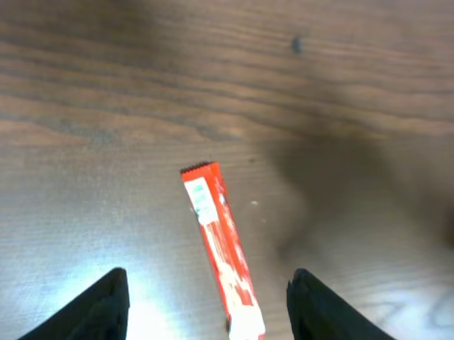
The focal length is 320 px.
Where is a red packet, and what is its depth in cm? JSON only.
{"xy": [202, 180], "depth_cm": 24.8}
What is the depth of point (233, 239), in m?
0.258
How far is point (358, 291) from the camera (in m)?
0.318
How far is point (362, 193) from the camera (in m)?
0.313
